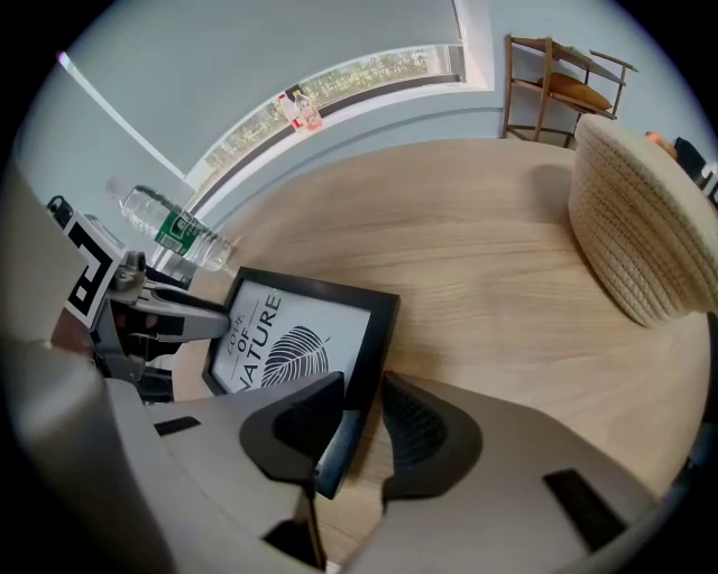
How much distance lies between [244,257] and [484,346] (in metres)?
0.310

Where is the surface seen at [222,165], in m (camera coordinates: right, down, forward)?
(-0.978, -0.873, 0.883)

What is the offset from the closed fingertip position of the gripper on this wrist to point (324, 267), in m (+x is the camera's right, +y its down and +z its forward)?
(-0.026, -0.072, 0.059)

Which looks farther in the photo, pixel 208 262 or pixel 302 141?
pixel 302 141

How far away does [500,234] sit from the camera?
11.4 centimetres

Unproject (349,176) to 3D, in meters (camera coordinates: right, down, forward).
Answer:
(-0.013, -0.155, 0.217)

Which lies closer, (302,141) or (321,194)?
(321,194)

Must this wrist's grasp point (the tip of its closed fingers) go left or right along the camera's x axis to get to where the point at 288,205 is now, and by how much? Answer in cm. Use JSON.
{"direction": "left", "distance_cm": 10.3}

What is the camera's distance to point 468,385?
0.088 metres

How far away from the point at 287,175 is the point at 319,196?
862mm

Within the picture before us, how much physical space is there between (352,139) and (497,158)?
0.855m

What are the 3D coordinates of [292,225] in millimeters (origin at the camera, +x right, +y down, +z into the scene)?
(-90, -82, 217)

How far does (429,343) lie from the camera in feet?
0.353

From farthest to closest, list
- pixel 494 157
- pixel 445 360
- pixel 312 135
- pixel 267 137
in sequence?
pixel 267 137 > pixel 312 135 > pixel 494 157 > pixel 445 360

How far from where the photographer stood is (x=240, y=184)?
793mm

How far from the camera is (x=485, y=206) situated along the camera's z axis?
12.8 cm

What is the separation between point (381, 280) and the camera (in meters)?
0.138

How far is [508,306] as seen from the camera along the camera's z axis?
95 mm

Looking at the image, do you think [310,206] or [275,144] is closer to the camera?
[310,206]

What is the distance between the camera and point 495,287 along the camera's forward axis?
0.339 ft

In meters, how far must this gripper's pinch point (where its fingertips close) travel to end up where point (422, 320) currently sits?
0.060

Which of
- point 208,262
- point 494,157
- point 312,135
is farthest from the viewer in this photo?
point 312,135

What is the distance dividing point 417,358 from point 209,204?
157.2cm

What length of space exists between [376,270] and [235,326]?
6.37 inches

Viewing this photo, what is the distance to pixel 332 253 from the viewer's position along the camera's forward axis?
16.9cm

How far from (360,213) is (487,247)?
0.417ft
